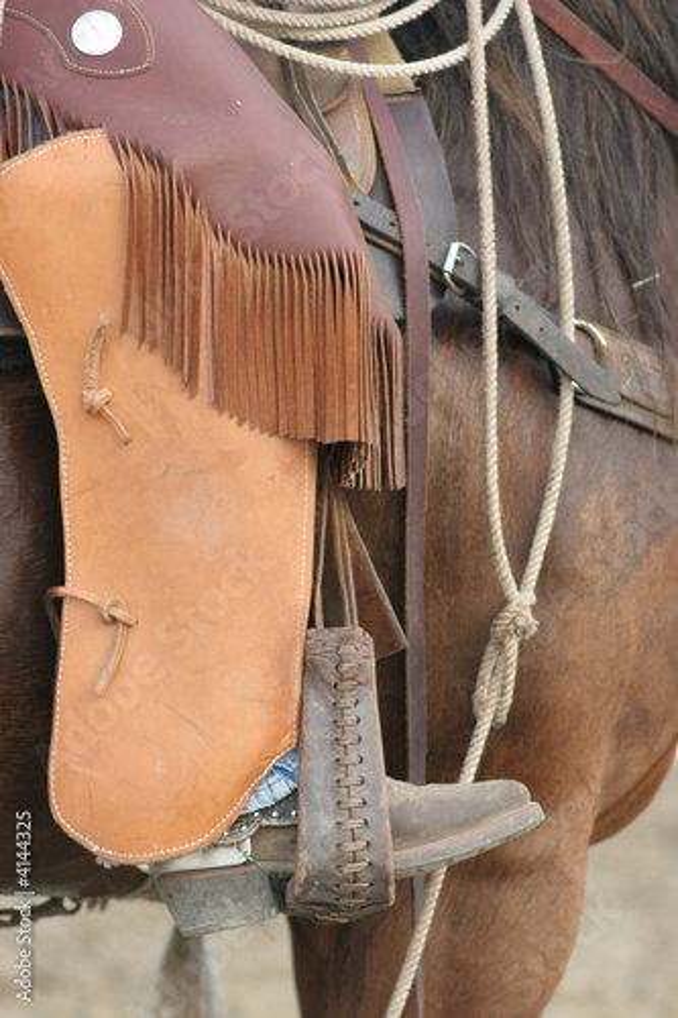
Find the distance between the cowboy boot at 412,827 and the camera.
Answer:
approx. 1.34 metres
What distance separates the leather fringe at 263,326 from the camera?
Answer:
approx. 1.31 metres
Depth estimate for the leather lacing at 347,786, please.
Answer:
approx. 1.30 metres
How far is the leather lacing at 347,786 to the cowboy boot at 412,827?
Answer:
approx. 0.07 metres
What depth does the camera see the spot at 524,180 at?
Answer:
approx. 1.54 metres
